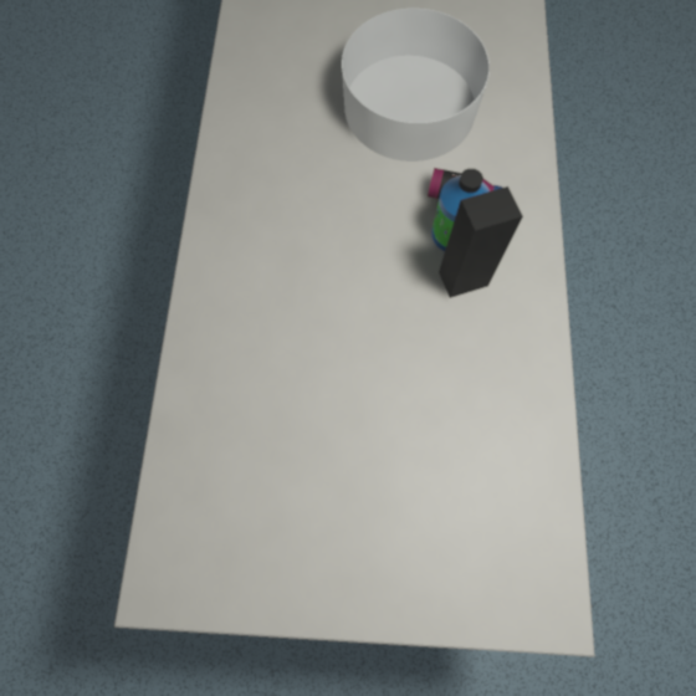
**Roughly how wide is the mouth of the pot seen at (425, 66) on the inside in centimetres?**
Approx. 22.1 cm

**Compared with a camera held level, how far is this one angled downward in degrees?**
Approx. 70 degrees

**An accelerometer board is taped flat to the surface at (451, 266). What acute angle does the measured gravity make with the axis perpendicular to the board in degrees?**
Approx. 90 degrees

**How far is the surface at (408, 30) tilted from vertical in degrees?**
Approx. 2 degrees

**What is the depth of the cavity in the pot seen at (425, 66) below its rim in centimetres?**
Approx. 8.9 cm

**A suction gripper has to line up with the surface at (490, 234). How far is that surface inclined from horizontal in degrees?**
Approx. 90 degrees

